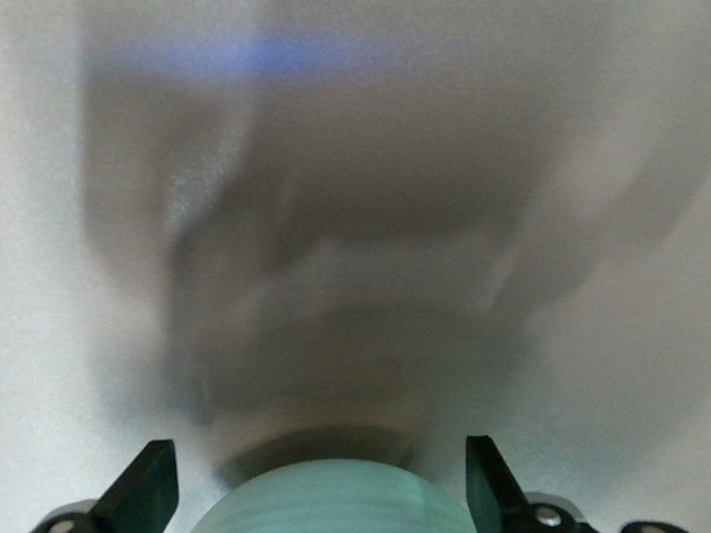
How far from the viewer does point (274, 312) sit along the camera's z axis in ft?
0.489

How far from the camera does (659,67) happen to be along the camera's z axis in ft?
0.371

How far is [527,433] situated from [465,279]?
8.5 cm

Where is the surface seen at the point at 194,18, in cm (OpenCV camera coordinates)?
(-3.3, -5.2, 10.1)

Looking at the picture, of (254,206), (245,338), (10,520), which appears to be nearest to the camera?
(254,206)

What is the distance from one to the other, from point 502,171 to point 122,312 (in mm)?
115

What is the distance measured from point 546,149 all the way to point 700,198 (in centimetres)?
5.0

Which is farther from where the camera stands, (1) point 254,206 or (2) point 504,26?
(1) point 254,206

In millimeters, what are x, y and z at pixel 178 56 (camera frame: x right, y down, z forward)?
(-38, -45, 105)

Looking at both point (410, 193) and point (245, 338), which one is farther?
point (245, 338)

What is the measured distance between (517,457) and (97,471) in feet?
0.552

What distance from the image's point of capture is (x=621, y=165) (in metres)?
0.127

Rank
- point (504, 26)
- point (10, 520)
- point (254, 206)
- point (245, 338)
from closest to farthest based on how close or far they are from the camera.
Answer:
1. point (504, 26)
2. point (254, 206)
3. point (245, 338)
4. point (10, 520)

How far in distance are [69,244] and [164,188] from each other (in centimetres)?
3.3

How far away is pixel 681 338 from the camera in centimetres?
16.7

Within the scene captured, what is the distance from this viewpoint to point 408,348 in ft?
0.530

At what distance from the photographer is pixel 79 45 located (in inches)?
4.04

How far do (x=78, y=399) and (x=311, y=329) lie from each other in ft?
0.281

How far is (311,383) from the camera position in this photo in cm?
16.9

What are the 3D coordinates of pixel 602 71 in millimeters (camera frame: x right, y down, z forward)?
(57, -45, 113)

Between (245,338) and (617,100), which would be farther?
(245,338)

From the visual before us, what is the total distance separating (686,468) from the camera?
214 mm

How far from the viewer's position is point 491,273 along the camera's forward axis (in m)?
0.145
